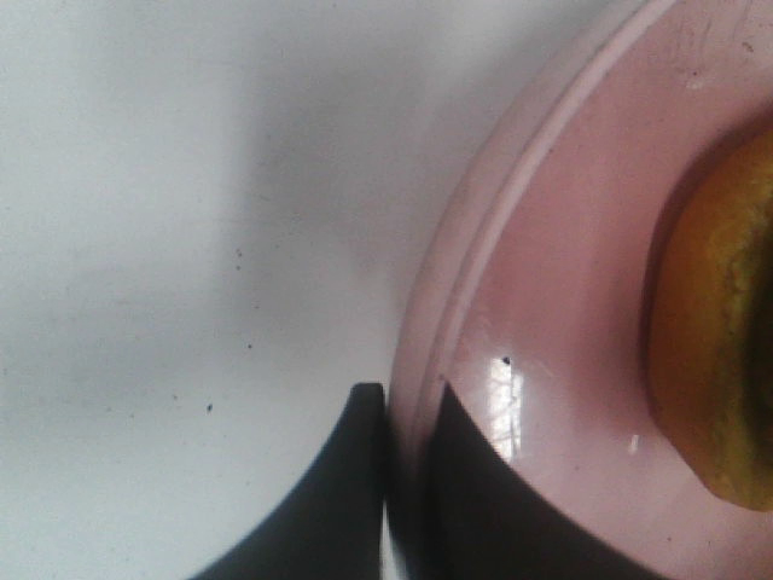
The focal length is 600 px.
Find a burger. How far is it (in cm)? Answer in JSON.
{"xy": [719, 351], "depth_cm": 13.1}
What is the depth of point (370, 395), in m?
0.109
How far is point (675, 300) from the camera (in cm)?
13.7
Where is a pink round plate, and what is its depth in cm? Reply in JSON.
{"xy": [568, 303], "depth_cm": 13.5}
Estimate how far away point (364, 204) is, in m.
0.143
